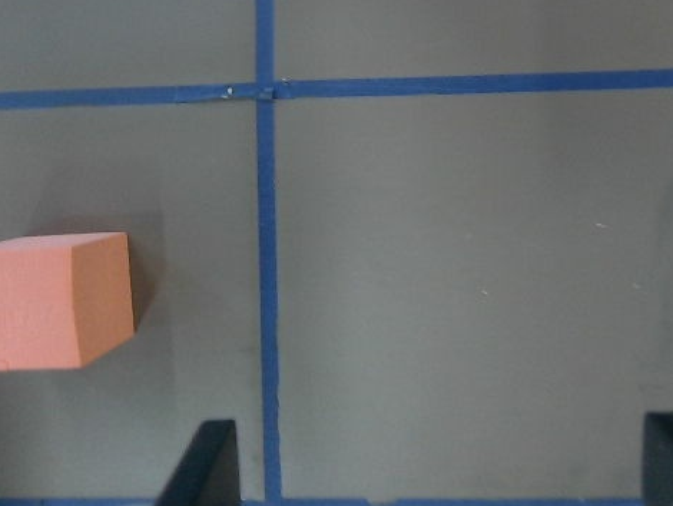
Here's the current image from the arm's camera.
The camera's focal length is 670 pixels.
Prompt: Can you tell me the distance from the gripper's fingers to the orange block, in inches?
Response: approx 9.3 in

